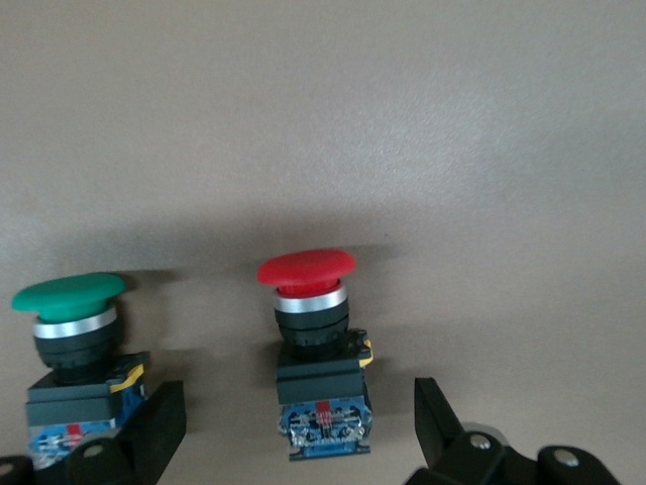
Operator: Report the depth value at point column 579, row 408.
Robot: 17.6 cm
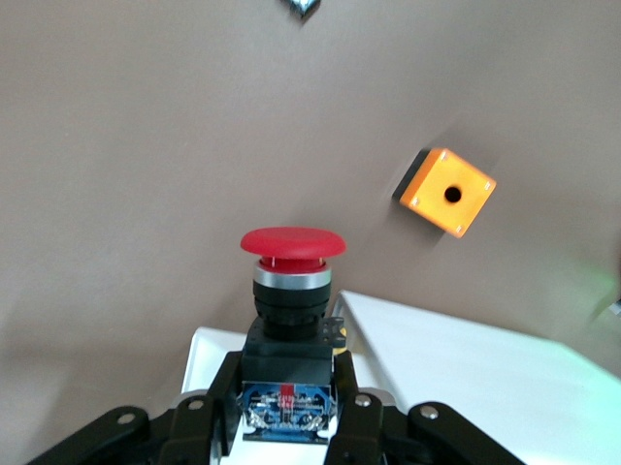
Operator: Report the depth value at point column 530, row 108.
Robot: 47.0 cm
